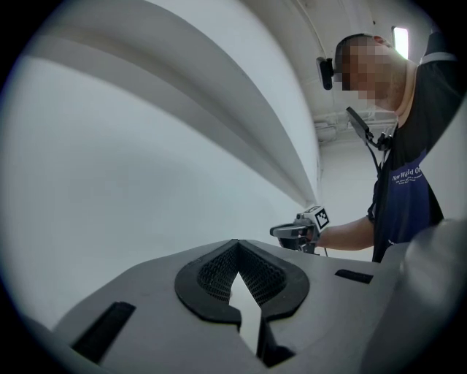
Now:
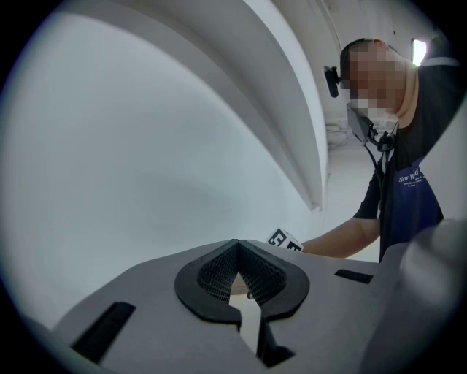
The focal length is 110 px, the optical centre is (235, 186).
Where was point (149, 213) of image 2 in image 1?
[144, 234]
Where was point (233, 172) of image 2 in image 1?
[207, 193]
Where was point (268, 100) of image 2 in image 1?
[239, 117]
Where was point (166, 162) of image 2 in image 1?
[150, 197]
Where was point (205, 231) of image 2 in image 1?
[188, 243]
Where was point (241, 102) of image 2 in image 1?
[211, 128]
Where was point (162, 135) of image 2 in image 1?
[143, 178]
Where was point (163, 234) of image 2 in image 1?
[155, 247]
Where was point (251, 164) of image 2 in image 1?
[225, 182]
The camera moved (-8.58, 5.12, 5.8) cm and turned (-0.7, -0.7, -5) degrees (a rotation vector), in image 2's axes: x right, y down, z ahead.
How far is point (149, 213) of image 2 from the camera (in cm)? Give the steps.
Match in image 1: (144, 234)
Lens distortion: too large to triangulate
Depth by eye ≈ 16.8 cm
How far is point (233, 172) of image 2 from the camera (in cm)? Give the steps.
Match in image 1: (207, 193)
Lens distortion: small
Without the rotation = (207, 193) rotated by (0.7, 0.7, 5) degrees = (208, 189)
Parallax in x = 208 - 233 = -25 px
Pixels from centre = 208 - 235 = -27 px
Depth = (focal length · move right - pixels from centre · move ahead) / parallax = (110 · (-8.58) - (-27) · 5.8) / (-25) = (-943.8 - (-156.6)) / (-25) = -787.2 / (-25) = 31.5 cm
